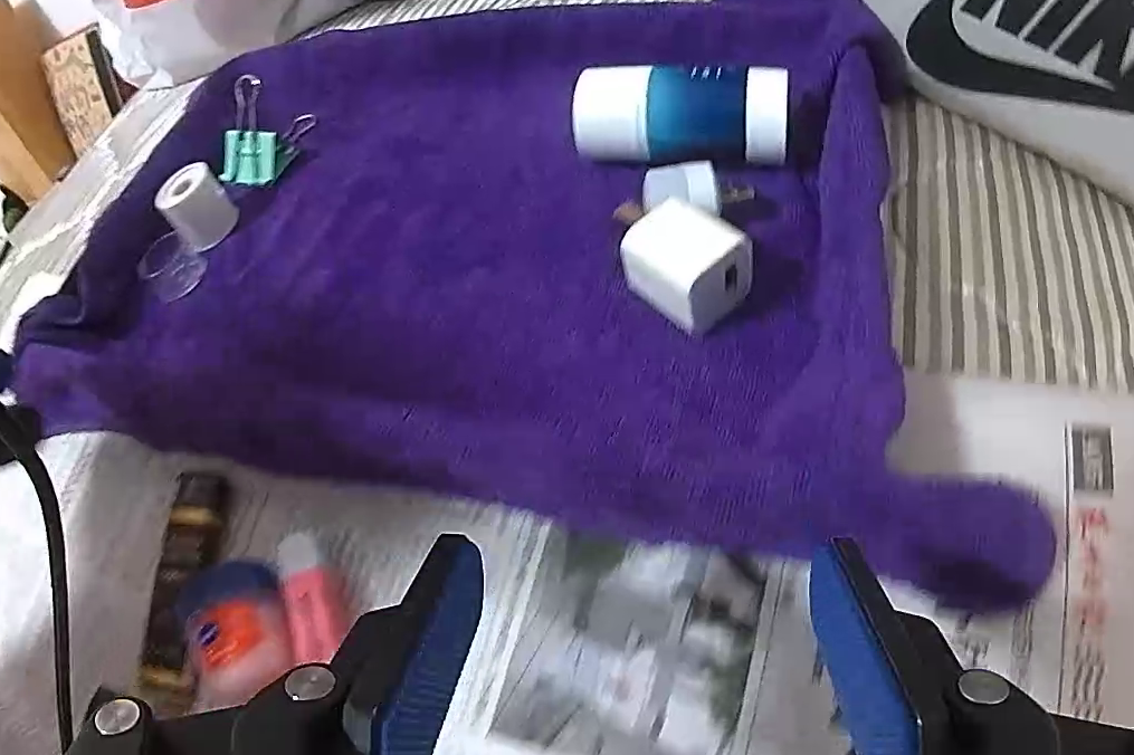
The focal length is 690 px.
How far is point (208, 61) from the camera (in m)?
0.370
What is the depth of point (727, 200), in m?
0.217
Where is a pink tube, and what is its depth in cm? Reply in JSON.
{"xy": [316, 599], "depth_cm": 16.6}
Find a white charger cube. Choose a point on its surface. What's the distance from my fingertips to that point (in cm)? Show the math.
Where the fingertips would meet: pixel (654, 564), depth ~ 12.9 cm
White charger cube: pixel (687, 275), depth ~ 18.8 cm
Forward = object depth - fingertip depth = 18.8 - 12.9 = 5.9 cm
Right of the fingertips ~ 1.0 cm
Down from the fingertips ~ -6.4 cm
Distance = sqrt(forward**2 + right**2 + down**2) = sqrt(5.9**2 + 1.0**2 + (-6.4)**2) = 8.8 cm
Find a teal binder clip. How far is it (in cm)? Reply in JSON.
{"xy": [257, 154], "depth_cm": 27.6}
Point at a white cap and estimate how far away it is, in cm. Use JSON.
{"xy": [193, 225], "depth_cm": 25.3}
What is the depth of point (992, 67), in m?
0.215
